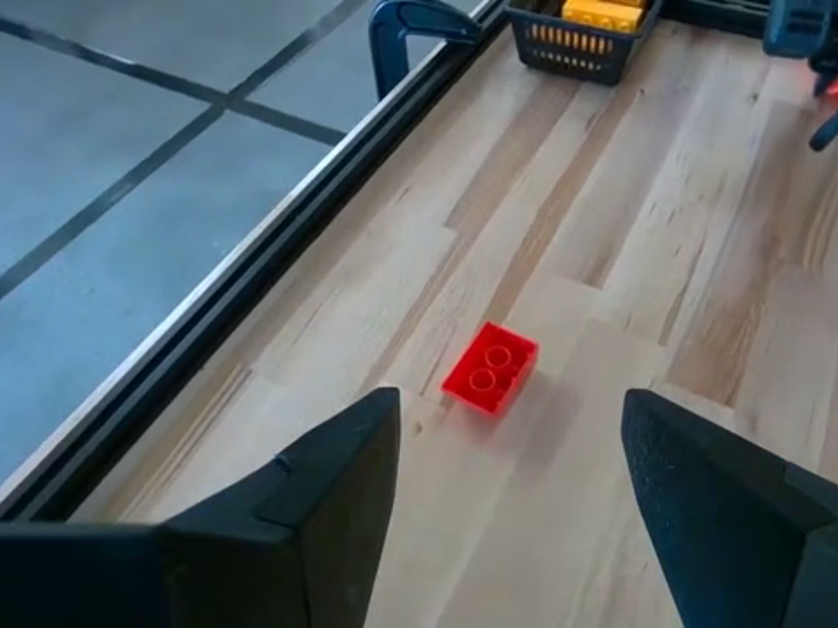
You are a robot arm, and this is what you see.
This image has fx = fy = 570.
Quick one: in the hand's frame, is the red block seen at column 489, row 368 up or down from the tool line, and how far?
down by 2.7 in
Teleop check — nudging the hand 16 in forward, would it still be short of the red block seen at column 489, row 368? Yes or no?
no
